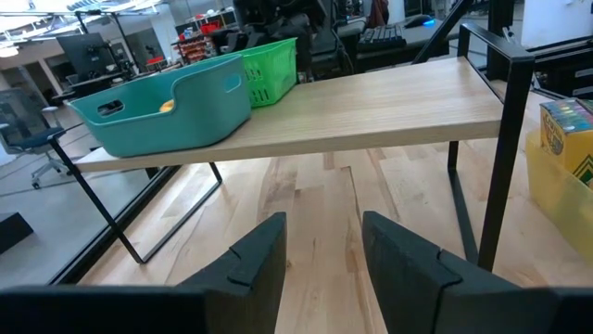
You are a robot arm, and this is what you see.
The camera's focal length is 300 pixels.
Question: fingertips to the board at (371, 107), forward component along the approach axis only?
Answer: 155 mm

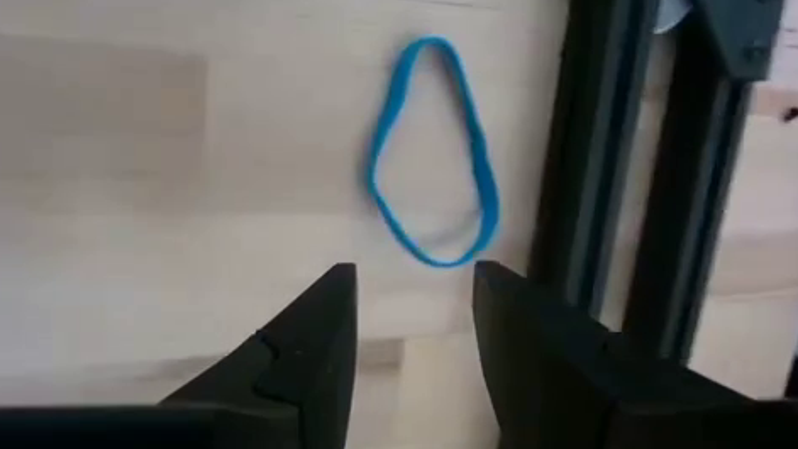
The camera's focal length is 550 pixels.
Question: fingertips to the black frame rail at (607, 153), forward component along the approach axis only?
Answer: 88 mm

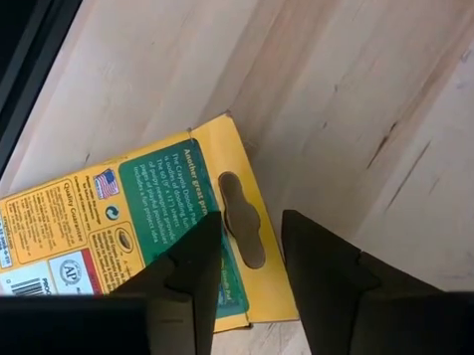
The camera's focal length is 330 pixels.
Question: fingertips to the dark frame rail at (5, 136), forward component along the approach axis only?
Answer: 45 mm

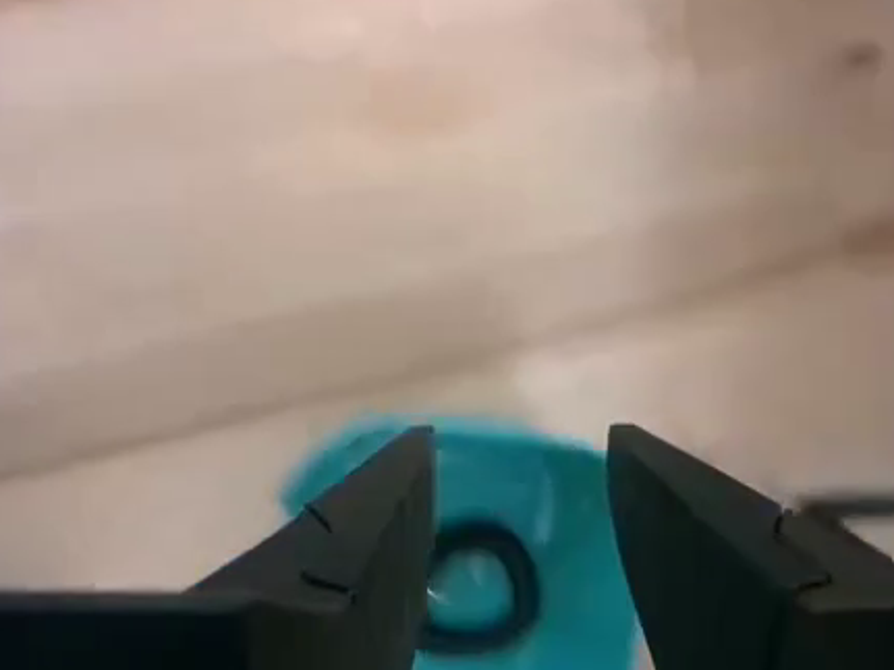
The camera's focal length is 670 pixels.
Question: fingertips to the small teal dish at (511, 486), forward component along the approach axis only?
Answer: 108 mm

